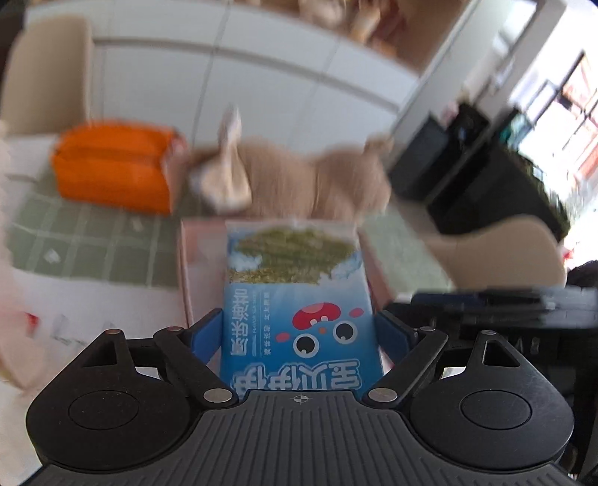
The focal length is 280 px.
Say the depth of point (203, 68). [centimeters] Number only.

80.6

Say the depth of point (396, 206). [centimeters] Number only.

208.2

Say the depth of point (305, 122). [centimeters] Number only.

109.1

Say the depth of point (72, 268). [centimeters] Number only.

21.0

Say the depth of point (315, 312). [centimeters] Number only.

13.3

Say the depth of point (251, 442). [centimeters] Number only.

4.5

What's the length of the vector from point (72, 268) to point (251, 442) in centimeters? Number only.

27.1

distance camera point (403, 128)
[centimeters] Number only.

274.9

